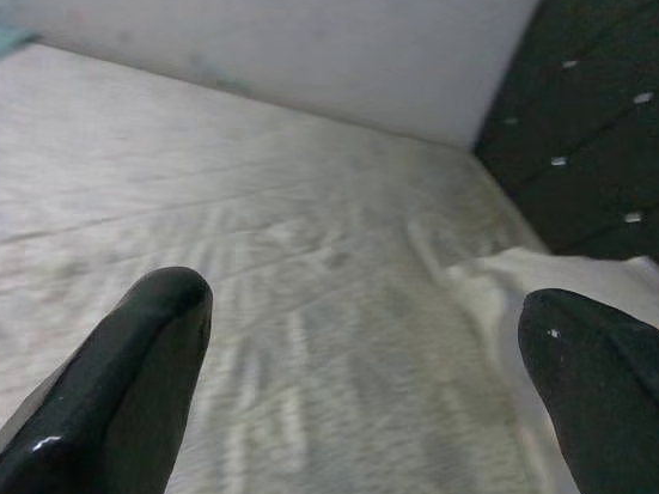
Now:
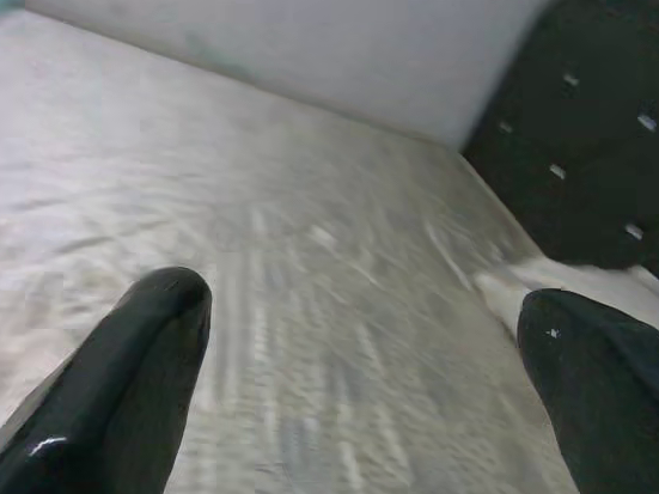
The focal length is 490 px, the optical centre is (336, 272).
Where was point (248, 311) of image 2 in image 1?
hidden
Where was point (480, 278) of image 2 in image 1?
[450, 270]
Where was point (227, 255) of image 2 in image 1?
[168, 248]
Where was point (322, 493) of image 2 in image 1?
[193, 473]
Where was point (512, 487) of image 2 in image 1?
[429, 483]
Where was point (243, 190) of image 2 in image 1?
[207, 191]
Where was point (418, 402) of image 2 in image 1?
[338, 391]
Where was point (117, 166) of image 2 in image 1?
[82, 171]
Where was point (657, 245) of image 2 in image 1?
[655, 230]
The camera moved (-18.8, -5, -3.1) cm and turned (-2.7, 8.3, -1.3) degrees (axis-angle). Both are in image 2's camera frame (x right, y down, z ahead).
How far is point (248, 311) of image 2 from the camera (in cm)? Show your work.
Same point in image 1: hidden, so can't triangulate
Depth ≈ 62.3 cm
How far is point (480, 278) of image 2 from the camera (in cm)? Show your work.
Same point in image 1: (450, 270)
Lens distortion: small
With the camera's turn undone = (450, 270) rotated by (2.7, -8.3, 1.3) degrees = (377, 249)
Shift in x = 377 − 480 = -103 px
Pixels from centre = 377 − 336 = 41 px
Depth = (focal length × move right − pixels from centre × move ahead) / shift = (490 × (-18.8) − 41 × (-3.1)) / (-103) = (-9212 − (-127.1)) / (-103) = -9084.9 / (-103) = 88.2 cm
